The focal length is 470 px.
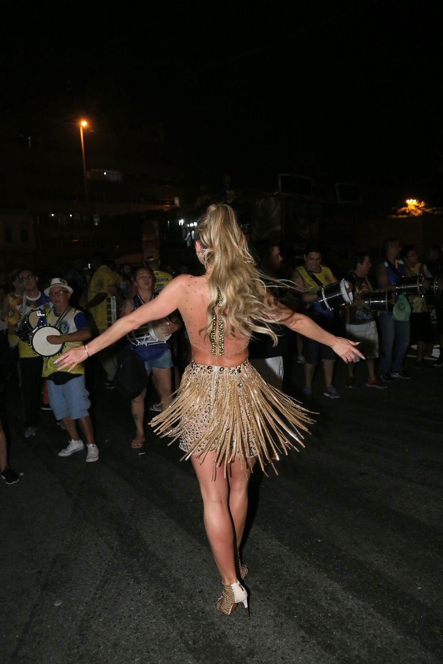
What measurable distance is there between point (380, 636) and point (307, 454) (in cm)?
238

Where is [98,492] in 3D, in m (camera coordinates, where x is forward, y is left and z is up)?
(4.18, 1.08, -1.42)

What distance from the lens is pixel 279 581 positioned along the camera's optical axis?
2.86 metres

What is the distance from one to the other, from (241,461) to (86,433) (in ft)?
9.07

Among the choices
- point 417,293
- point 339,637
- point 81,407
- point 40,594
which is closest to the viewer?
point 339,637

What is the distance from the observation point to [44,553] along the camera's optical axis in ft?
10.8

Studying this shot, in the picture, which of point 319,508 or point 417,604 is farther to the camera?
point 319,508

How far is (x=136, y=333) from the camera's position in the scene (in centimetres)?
502

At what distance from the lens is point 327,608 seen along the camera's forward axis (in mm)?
2611

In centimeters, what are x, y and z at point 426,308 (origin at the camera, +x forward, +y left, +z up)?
(789, -343, 39)

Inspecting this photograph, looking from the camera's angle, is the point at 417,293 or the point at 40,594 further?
the point at 417,293

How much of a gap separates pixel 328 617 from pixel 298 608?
0.17m

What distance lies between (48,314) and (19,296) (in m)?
1.82

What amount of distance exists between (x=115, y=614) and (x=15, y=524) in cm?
149

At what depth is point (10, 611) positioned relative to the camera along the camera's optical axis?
2738 mm

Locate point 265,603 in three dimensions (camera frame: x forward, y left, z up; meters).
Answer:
(2.68, -0.25, -1.54)

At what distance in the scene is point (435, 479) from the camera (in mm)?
4078

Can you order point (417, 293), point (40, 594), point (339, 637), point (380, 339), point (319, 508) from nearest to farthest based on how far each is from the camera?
point (339, 637) < point (40, 594) < point (319, 508) < point (417, 293) < point (380, 339)

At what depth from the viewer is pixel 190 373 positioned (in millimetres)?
2668

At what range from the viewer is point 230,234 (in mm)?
2375

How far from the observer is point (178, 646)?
7.86 feet

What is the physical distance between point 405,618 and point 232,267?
2.07m

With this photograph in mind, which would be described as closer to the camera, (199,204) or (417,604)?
(417,604)
